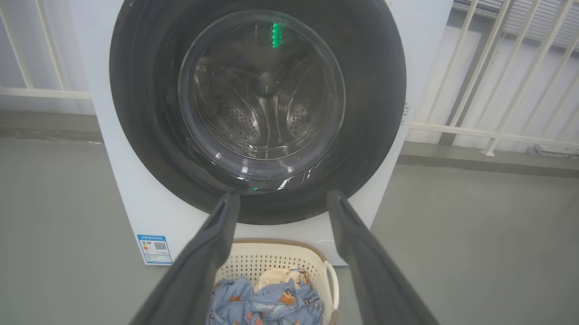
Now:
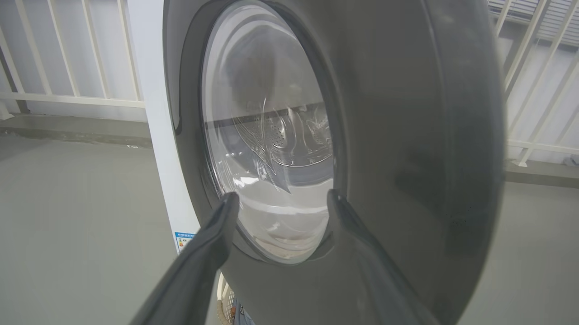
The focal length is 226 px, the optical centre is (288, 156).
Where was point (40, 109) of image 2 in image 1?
out of view
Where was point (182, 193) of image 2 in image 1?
[141, 191]
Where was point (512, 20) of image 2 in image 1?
[481, 14]
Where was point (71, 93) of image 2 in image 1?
[23, 85]
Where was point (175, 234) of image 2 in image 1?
[138, 236]
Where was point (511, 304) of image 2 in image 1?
[481, 289]
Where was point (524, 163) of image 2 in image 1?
[491, 153]
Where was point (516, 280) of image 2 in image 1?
[485, 265]
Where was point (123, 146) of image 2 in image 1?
[84, 143]
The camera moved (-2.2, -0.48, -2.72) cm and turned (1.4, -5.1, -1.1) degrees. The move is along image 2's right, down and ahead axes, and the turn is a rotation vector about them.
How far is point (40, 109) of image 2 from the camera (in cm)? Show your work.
Same point in image 1: out of view, so can't triangulate
Estimated depth ≈ 128.8 cm
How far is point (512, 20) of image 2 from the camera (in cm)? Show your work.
Same point in image 1: (481, 14)
Lens distortion: too large to triangulate
Estimated depth ≈ 93.2 cm
